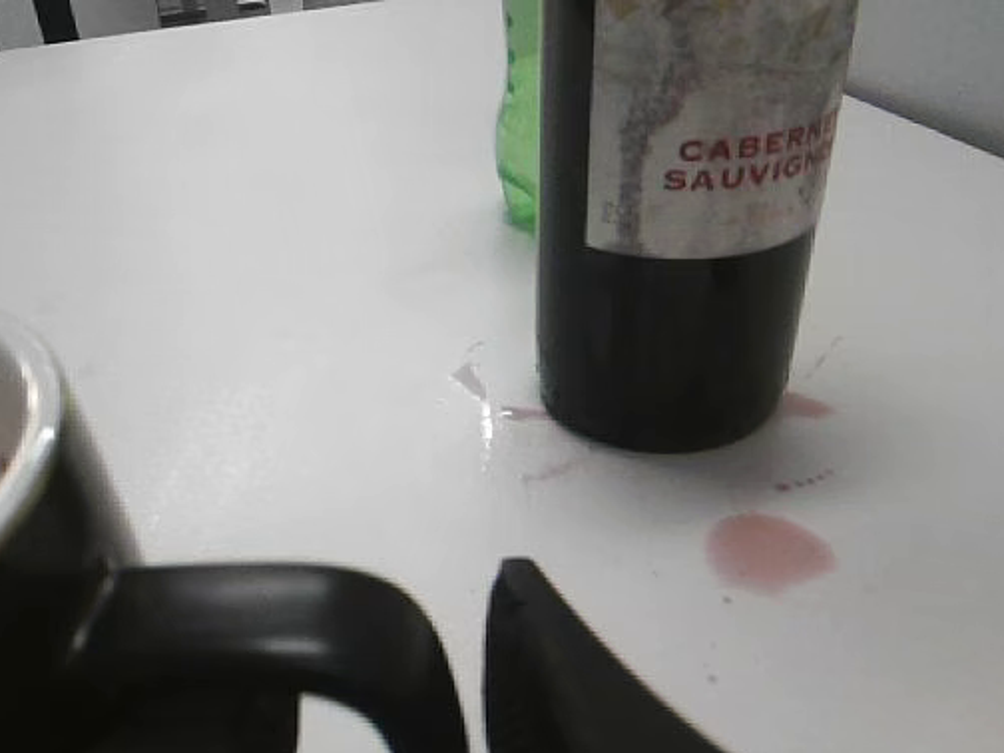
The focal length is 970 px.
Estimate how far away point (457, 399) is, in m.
0.244
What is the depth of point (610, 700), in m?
0.087
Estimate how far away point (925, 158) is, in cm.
35.2
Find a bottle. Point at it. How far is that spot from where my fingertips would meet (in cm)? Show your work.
Where the fingertips would meet: pixel (395, 647), depth ~ 12.1 cm
Bottle: pixel (690, 110), depth ~ 17.5 cm
Forward = object depth - fingertip depth = 17.5 - 12.1 = 5.4 cm
Right of the fingertips ~ 5.2 cm
Down from the fingertips ~ -8.5 cm
Distance = sqrt(forward**2 + right**2 + down**2) = sqrt(5.4**2 + 5.2**2 + (-8.5)**2) = 11.3 cm
